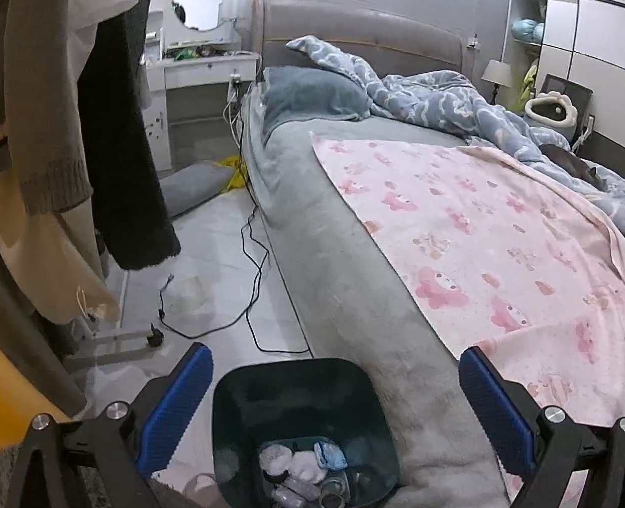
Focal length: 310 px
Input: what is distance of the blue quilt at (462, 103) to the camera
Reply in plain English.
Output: From the lens, the blue quilt at (462, 103) is about 36.7 in away.
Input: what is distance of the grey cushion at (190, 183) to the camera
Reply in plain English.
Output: From the lens, the grey cushion at (190, 183) is about 52.4 in away.
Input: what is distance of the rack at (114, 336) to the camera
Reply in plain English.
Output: From the lens, the rack at (114, 336) is about 26.5 in away.
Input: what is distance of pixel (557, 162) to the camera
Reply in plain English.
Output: From the lens, pixel (557, 162) is about 30.6 in away.
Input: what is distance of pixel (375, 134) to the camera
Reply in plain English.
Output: From the lens, pixel (375, 134) is about 34.1 in away.
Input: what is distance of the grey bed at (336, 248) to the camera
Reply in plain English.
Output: From the lens, the grey bed at (336, 248) is about 19.2 in away.
